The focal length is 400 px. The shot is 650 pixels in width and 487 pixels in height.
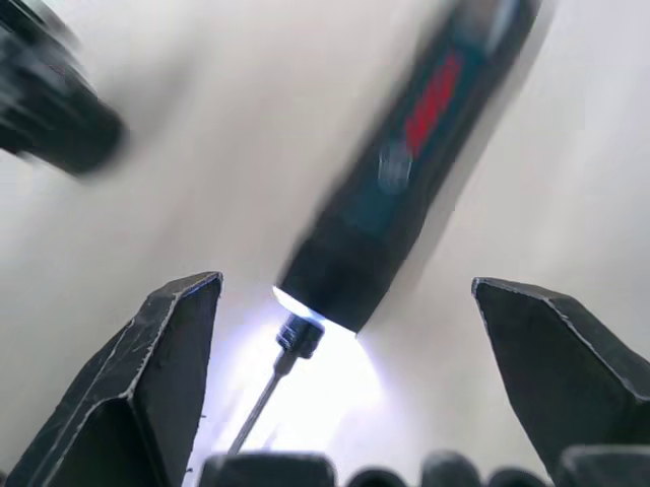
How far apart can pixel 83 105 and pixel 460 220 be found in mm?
182

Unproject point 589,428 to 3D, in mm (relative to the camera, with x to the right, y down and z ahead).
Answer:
(43, 31, 64)

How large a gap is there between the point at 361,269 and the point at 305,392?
0.182ft

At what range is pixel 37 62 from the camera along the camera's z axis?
0.172m

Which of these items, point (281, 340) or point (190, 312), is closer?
point (190, 312)

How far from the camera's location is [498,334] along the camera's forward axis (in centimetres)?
9.3

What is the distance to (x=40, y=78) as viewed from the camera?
0.570 feet

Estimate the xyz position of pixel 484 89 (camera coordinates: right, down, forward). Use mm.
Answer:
(56, -53, 141)

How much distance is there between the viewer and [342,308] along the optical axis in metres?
0.126

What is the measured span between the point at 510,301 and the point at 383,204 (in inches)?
2.15

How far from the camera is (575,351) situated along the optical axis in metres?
0.067

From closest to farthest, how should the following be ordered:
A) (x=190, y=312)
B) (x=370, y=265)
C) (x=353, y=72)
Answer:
(x=190, y=312) → (x=370, y=265) → (x=353, y=72)

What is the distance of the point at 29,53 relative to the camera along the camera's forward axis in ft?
0.559

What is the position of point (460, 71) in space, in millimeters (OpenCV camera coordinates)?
(46, -59, 139)

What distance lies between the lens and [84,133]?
0.641ft

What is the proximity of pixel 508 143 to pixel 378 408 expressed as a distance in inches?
4.32

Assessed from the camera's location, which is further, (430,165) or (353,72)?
(353,72)

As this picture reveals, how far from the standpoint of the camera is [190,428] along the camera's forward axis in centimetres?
7.4

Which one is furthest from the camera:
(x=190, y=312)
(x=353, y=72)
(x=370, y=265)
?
(x=353, y=72)

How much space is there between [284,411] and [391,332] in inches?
1.98

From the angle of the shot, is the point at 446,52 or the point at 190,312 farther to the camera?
the point at 446,52

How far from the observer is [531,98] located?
15.6 cm

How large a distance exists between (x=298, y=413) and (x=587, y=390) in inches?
4.19
